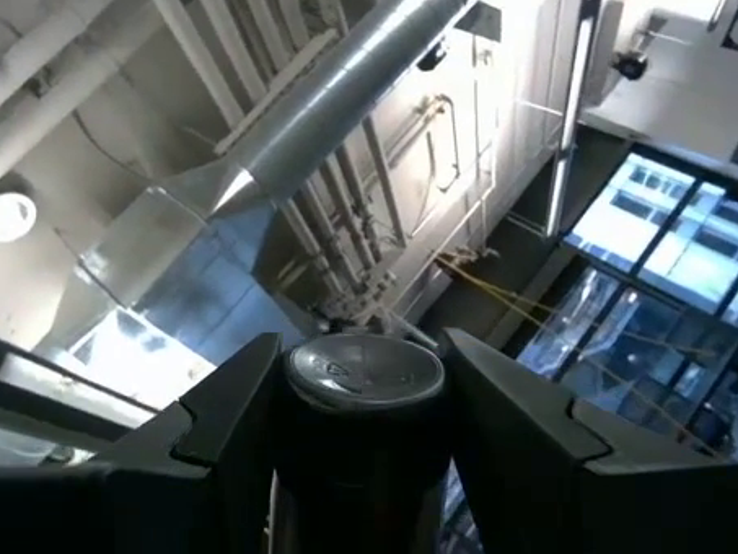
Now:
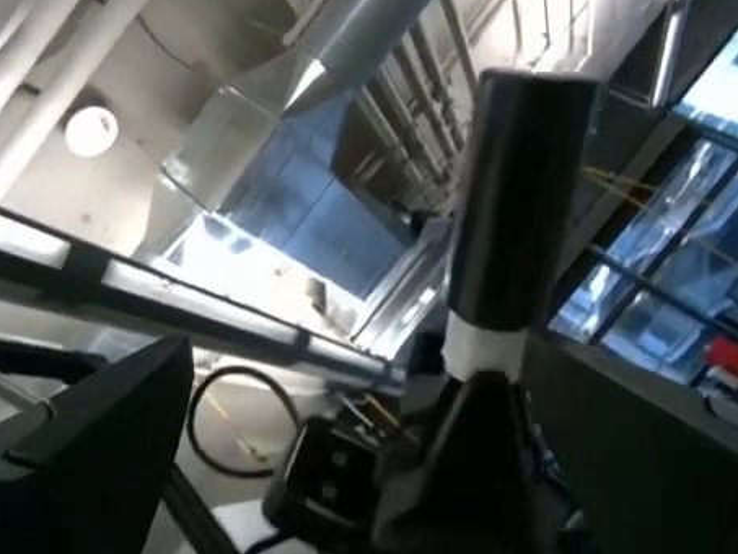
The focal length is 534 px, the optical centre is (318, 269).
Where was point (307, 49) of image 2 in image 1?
[237, 159]
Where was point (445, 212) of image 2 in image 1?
[362, 321]
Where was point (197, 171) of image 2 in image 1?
[117, 266]
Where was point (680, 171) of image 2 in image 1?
[573, 294]
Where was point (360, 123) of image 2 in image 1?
[284, 231]
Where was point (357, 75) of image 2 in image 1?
[284, 188]
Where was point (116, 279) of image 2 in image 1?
[11, 375]
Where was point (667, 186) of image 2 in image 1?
[562, 307]
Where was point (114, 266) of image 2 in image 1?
[12, 360]
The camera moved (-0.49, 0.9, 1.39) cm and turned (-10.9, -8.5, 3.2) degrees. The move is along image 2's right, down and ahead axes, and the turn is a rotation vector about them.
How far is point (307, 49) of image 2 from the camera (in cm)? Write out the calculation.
Same point in image 1: (237, 159)
Lens distortion: small
Corrected for the turn = (237, 159) rotated by (10.9, 8.5, -3.2) degrees = (305, 52)
Parallax in y = 52 - 49 = 3 px, too small to triangulate
Estimated depth ≈ 200.1 cm
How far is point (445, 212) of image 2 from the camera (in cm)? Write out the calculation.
Same point in image 1: (362, 321)
Lens distortion: small
Corrected for the turn = (362, 321) rotated by (10.9, 8.5, -3.2) degrees = (444, 214)
Parallax in y = 214 - 212 = 2 px, too small to triangulate
Estimated depth ≈ 370.3 cm
